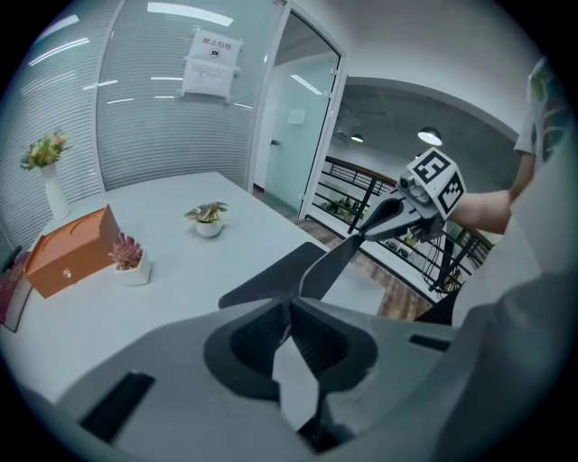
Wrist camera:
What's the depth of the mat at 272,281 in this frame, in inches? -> 9.3
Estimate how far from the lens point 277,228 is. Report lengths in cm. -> 38.0
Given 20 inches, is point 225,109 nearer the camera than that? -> no
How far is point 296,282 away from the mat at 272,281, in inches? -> 1.8
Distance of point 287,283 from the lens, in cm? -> 23.7
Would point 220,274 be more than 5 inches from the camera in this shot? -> yes
